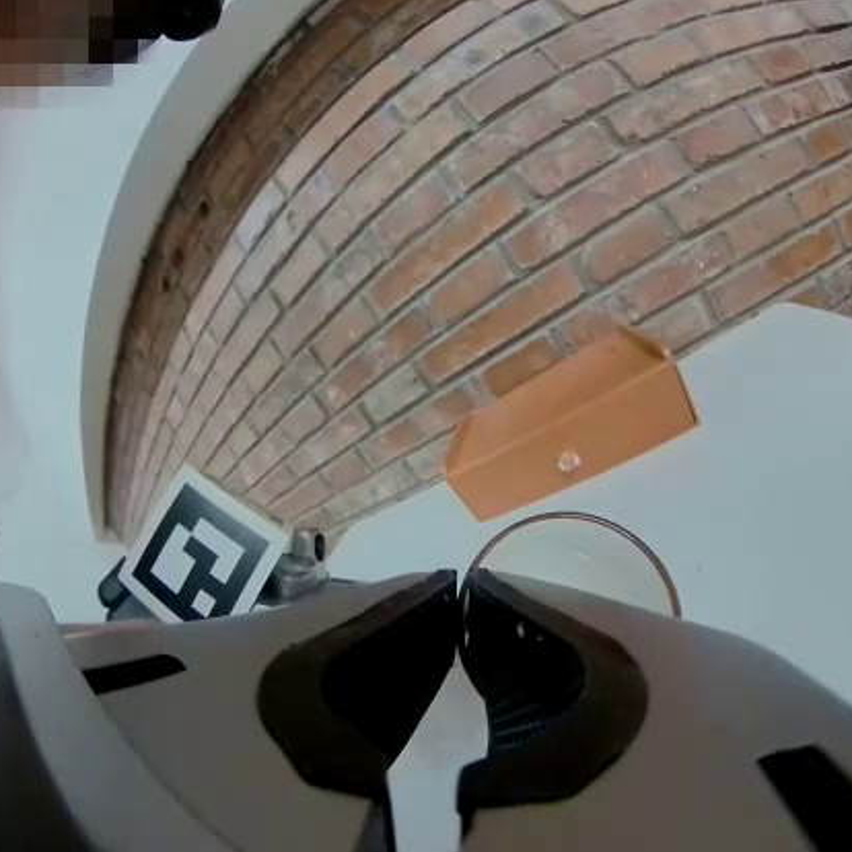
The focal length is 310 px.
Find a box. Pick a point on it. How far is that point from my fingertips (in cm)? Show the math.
Where the fingertips would meet: pixel (437, 567), depth ≈ 10.7 cm
Box: pixel (608, 404), depth ≈ 24.9 cm
Ahead = object depth − fingertip depth = 24.9 − 10.7 = 14.2 cm
Right of the fingertips ≈ 13.6 cm
Down from the fingertips ≈ -6.7 cm
Distance = √(ahead² + right² + down²) = √(14.2² + 13.6² + (-6.7)²) = 20.8 cm
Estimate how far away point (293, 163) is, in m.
0.33
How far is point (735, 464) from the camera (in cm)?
18.3
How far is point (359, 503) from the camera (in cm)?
57.8
